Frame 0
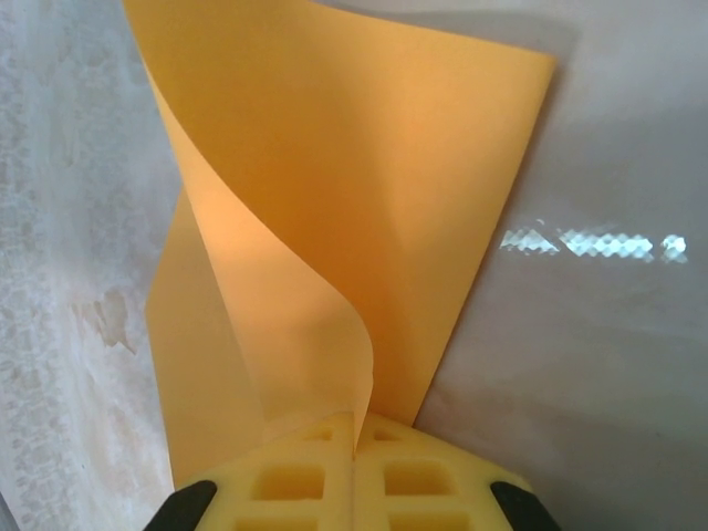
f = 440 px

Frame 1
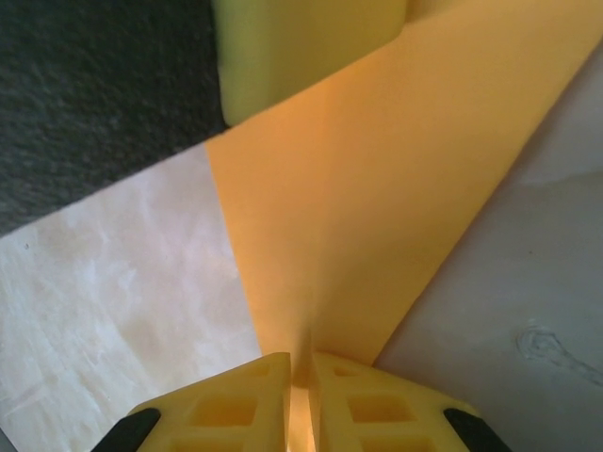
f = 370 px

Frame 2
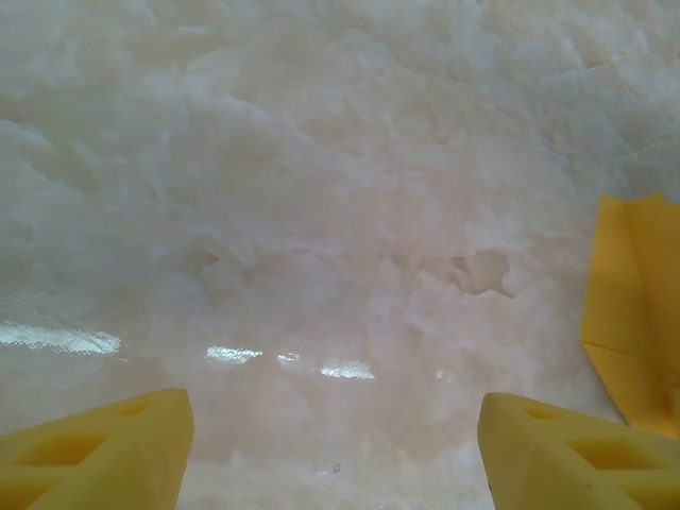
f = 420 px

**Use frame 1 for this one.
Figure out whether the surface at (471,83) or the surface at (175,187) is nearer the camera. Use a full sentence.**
Looking at the surface at (175,187) and the surface at (471,83), what sits nearer the lens is the surface at (471,83).

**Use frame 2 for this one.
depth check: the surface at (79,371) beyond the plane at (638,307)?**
no

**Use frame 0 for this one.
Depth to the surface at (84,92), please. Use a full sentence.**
Measured from the camera, the surface at (84,92) is 17.2 cm away.

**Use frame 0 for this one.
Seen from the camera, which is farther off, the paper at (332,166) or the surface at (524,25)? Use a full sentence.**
Between the paper at (332,166) and the surface at (524,25), the greater distance from the camera belongs to the paper at (332,166).

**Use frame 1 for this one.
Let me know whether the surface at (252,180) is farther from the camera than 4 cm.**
yes

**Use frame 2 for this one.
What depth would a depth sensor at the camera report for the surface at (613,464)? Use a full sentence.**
Along the camera's viewing axis, the surface at (613,464) is 7.1 cm out.

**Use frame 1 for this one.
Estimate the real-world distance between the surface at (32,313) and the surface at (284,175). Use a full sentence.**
The Euclidean distance from the surface at (32,313) to the surface at (284,175) measures 19.4 cm.

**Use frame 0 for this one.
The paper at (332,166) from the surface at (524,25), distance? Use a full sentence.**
The distance separating the paper at (332,166) and the surface at (524,25) is roughly 3.9 cm.

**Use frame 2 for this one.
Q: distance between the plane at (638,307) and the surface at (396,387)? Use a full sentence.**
A straight line from the plane at (638,307) to the surface at (396,387) would be 18.0 cm long.

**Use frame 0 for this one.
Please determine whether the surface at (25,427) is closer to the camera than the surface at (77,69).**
no

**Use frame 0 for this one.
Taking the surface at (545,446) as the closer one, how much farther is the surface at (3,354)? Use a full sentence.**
The depth of the surface at (3,354) exceeds that of the surface at (545,446) by 30.5 cm.

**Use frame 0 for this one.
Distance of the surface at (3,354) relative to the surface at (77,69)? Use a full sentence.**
The surface at (77,69) and the surface at (3,354) sit about 31.6 cm from each other.

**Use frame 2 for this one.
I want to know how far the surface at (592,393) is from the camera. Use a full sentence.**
From where the picture was taken, the surface at (592,393) is about 24.8 cm away.

